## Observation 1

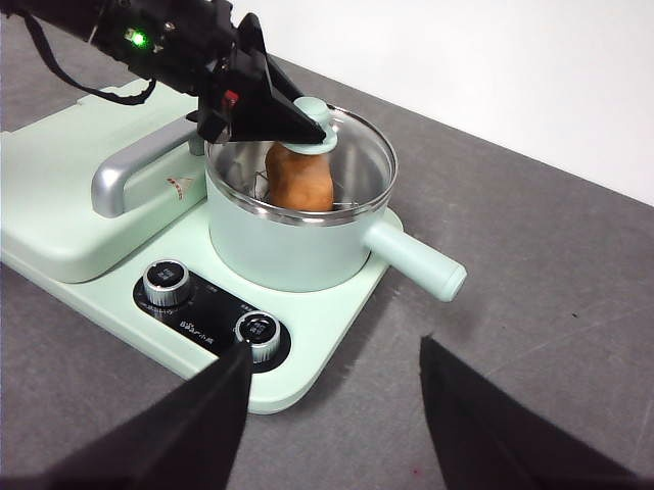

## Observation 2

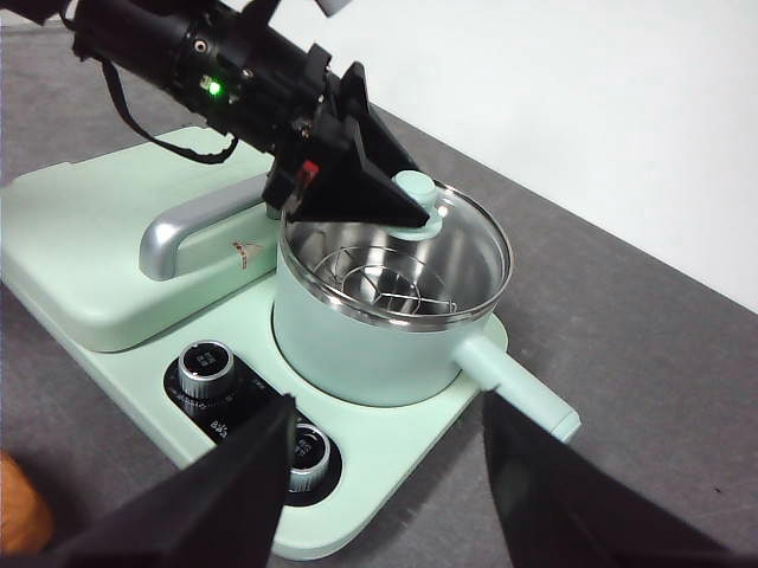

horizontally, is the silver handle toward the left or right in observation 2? left
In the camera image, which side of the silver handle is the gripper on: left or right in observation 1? right
